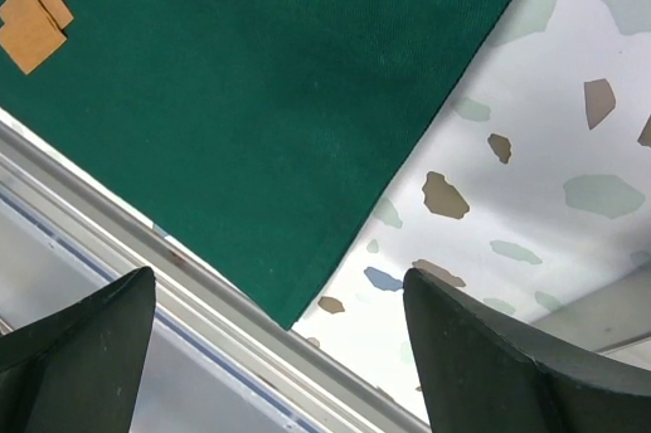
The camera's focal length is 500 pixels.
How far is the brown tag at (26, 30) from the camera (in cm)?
23.0
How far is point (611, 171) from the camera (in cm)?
13.4
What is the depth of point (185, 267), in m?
0.33
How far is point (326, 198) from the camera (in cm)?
19.7
